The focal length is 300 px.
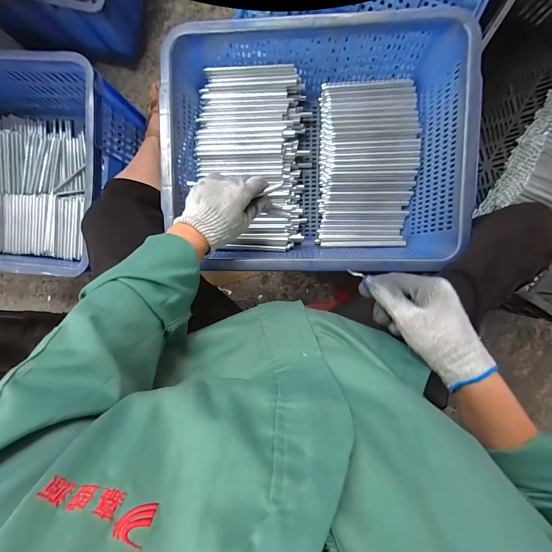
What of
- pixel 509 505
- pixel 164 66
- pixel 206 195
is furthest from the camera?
pixel 164 66

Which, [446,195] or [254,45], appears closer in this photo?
[446,195]

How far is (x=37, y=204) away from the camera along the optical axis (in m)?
0.749

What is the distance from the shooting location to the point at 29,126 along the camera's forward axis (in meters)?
0.800

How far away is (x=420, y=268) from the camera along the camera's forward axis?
0.424 meters

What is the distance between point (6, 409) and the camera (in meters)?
0.181

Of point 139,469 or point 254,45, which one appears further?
point 254,45

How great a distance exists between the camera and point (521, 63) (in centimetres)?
73.6

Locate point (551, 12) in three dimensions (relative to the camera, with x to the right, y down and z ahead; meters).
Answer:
(0.577, -0.552, 0.669)

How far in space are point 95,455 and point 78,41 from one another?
37.57 inches

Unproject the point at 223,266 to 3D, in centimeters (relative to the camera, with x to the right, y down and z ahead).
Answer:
(-8.1, -1.4, 45.3)

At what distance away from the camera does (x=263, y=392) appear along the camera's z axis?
0.767 ft

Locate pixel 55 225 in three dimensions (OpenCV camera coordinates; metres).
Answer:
(-0.553, -0.125, 0.736)

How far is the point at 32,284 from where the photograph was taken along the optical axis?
0.849 m

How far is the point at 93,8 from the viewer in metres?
0.637

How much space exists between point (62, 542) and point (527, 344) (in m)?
1.013

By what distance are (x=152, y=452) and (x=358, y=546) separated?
0.124 m

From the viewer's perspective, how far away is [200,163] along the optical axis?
508 millimetres

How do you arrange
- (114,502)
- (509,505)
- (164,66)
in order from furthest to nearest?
1. (164,66)
2. (509,505)
3. (114,502)

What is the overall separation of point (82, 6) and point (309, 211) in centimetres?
65.5

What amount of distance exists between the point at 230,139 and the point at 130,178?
21.3 centimetres

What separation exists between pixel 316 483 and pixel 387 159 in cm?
50.7

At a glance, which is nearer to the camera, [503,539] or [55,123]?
[503,539]
